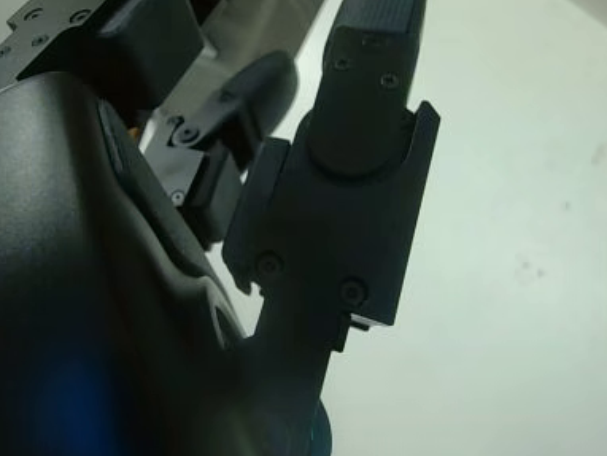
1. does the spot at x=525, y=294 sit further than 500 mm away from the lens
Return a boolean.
false
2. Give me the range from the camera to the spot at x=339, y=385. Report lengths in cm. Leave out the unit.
36.5
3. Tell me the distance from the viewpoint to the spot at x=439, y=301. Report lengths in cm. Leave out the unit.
30.8
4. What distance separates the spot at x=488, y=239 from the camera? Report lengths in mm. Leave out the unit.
289
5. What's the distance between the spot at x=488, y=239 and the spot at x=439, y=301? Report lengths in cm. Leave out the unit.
4.9
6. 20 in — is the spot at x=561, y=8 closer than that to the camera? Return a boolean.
true
